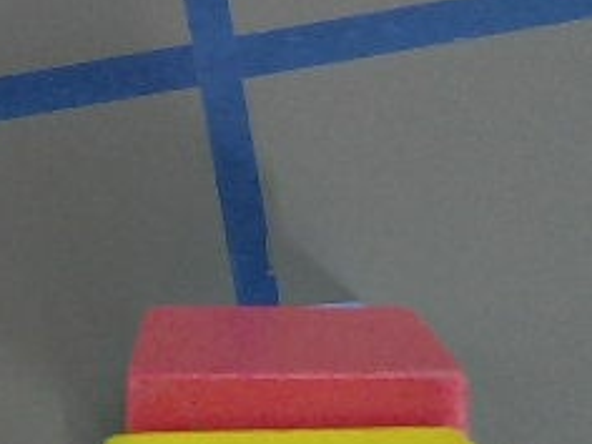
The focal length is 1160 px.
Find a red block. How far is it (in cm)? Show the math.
Position in the image: (216, 367)
Edge pixels: (131, 368), (460, 368)
Size in pixels = 460 − 131 = 329 px
True size ≈ 5.4 cm
Distance = focal length × true size ÷ size in pixels = 1160 × 5.4 ÷ 329 = 19.0 cm
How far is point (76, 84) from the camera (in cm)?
27.0
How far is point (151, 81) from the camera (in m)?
0.27
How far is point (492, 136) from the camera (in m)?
0.27
